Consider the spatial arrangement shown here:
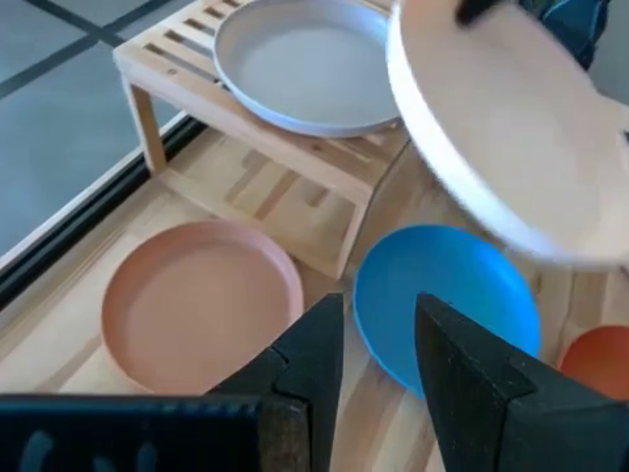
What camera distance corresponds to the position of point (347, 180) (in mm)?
330

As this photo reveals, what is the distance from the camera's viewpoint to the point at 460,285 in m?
0.473

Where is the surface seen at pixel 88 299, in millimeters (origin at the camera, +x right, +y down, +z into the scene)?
(-218, 62, 425)

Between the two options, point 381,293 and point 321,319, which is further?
point 381,293

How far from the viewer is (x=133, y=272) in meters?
0.433

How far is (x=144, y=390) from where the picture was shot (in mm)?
368

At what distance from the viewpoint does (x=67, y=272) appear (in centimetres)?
43.8

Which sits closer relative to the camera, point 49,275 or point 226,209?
point 49,275

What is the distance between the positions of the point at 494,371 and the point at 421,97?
133 millimetres

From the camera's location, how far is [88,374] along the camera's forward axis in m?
0.387

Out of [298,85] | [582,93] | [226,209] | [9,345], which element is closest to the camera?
[582,93]

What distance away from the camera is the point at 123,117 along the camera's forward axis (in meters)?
1.742

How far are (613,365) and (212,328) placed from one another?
1.400 feet

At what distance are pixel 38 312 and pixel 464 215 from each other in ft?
1.572

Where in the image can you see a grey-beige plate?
[305,71]

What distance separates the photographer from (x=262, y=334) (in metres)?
0.423

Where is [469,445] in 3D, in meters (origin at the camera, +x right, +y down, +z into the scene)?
(0.027, 0.036, 0.071)

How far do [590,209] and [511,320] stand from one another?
251 mm
